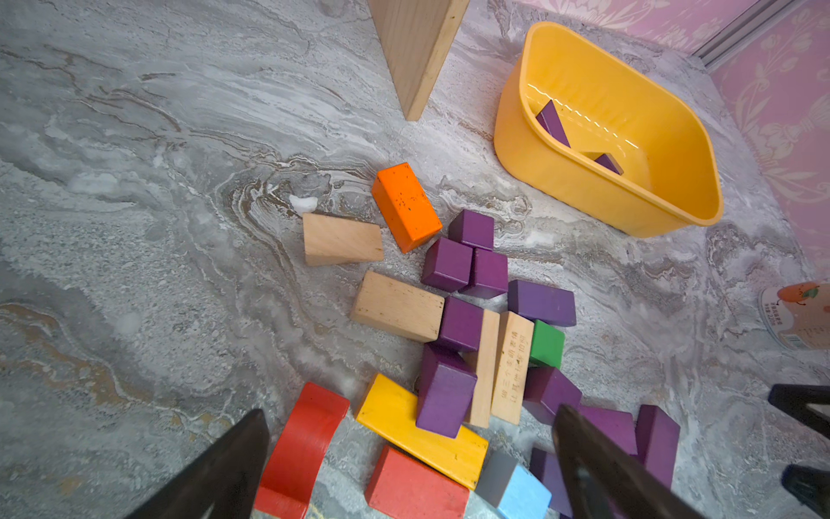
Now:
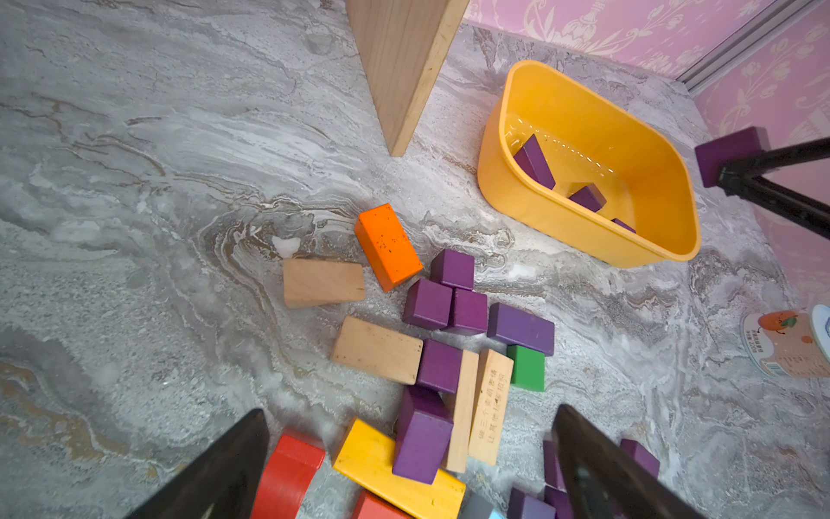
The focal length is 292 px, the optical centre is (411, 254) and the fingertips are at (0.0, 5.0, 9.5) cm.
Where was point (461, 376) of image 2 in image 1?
[483, 334]
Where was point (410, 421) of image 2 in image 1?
[432, 376]
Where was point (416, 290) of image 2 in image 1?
[436, 249]
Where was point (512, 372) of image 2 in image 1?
[532, 334]
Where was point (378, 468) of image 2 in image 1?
[401, 421]
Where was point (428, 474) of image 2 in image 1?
[451, 428]
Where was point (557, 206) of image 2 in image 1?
[578, 167]
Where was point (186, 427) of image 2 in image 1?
[209, 378]
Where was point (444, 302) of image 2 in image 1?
[465, 261]
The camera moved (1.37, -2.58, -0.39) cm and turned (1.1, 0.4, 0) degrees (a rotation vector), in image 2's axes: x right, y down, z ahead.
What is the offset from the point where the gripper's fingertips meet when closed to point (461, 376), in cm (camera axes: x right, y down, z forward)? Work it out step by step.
In image 1: (483, 334)
Lens distortion: small, but non-square pixels can throw off triangulation
Depth ~ 21.9 cm
Right of the camera ~ 3.7 cm
Down from the camera ~ 8.6 cm
From the fingertips = (right, down, depth) - fingertips = (3.7, 8.6, 21.9) - (0.0, 5.0, 9.5) = (3.7, 3.6, 12.4) cm
Between the fingers? no
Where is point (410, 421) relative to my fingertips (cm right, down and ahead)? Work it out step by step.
In image 1: (432, 376)
Lens distortion: small
Without the rotation = (432, 376) rotated by (-1.1, -0.4, 0) degrees = (430, 383)
Shift in y = 383 - 421 = -38 px
Pixels from centre = 383 - 254 = 129 px
Depth = (focal length * move down - pixels from centre * move ahead) / shift = (292 * (-2.58) - 129 * (-0.39)) / (-38) = (-753.36 - (-50.31)) / (-38) = -703.05 / (-38) = 18.5 cm
Right of the camera ~ -0.1 cm
Down from the camera ~ 9.9 cm
From the fingertips = (right, down, depth) - fingertips = (-0.1, 9.9, 18.5) - (0.0, 5.0, 9.5) = (-0.1, 4.9, 9.0) cm
Between the fingers? no
